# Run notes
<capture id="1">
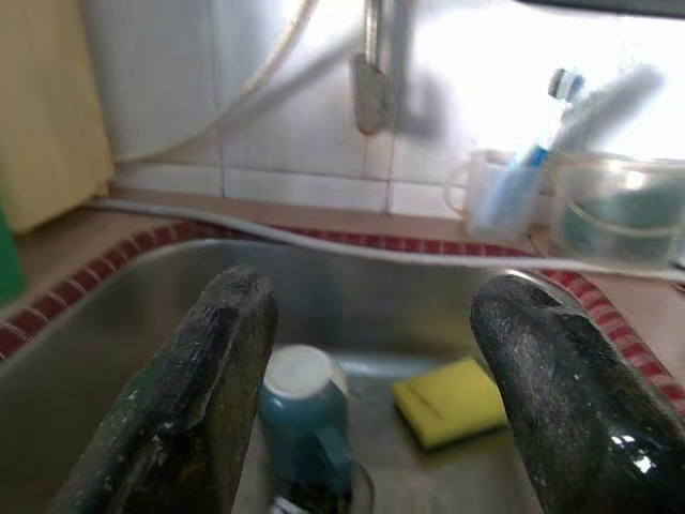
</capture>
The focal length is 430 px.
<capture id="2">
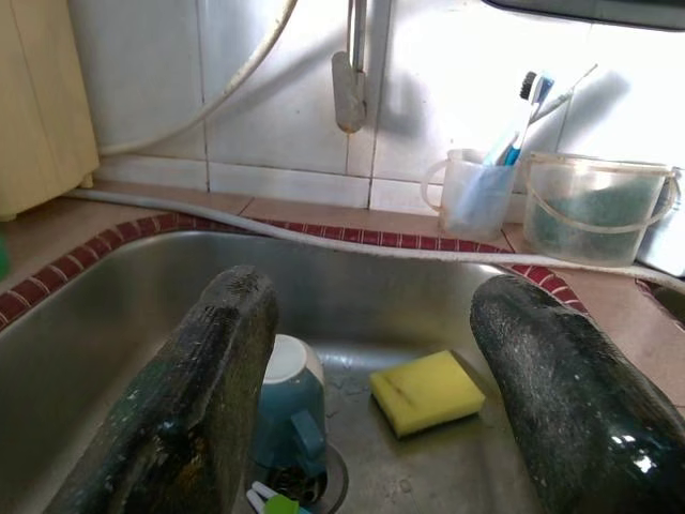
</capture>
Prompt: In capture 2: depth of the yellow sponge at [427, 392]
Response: Roughly 42.5 centimeters from the viewpoint.

